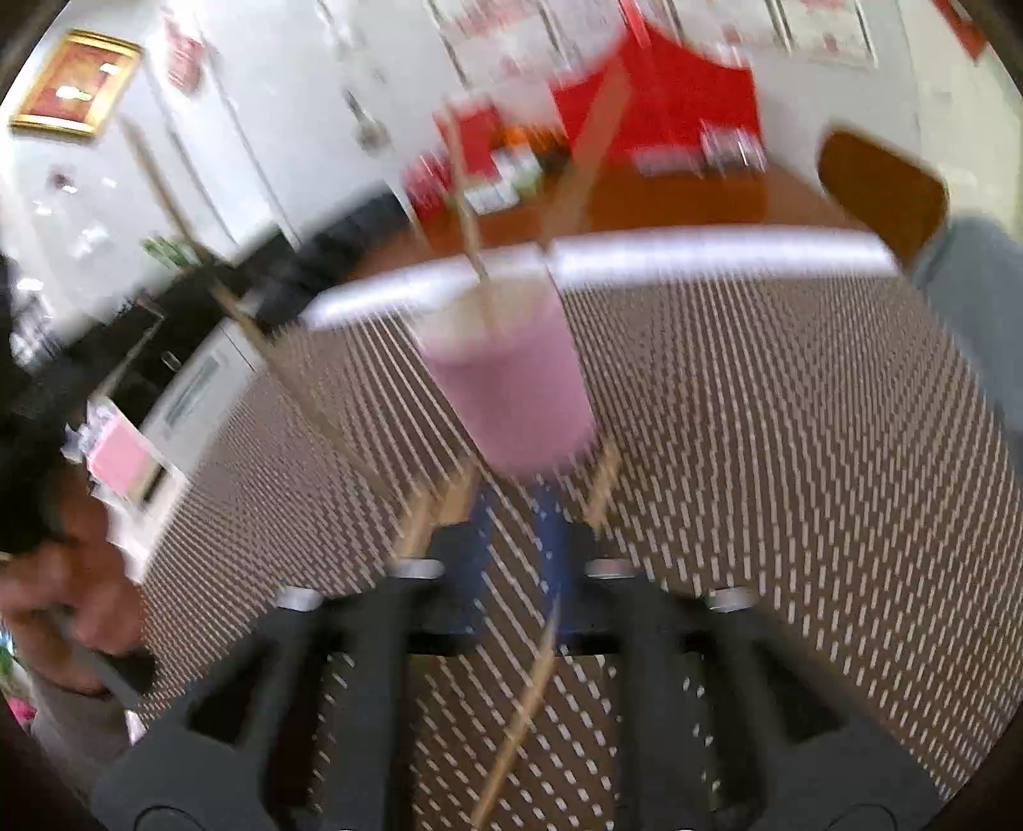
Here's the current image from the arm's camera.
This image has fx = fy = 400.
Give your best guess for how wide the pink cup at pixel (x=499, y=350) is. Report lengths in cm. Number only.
7.3
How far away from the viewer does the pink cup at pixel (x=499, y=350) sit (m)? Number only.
0.177
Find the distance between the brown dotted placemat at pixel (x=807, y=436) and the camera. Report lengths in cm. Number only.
19.5
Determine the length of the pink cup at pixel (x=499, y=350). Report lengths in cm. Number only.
11.9
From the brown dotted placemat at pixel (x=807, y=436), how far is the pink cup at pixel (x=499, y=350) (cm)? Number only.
19.6
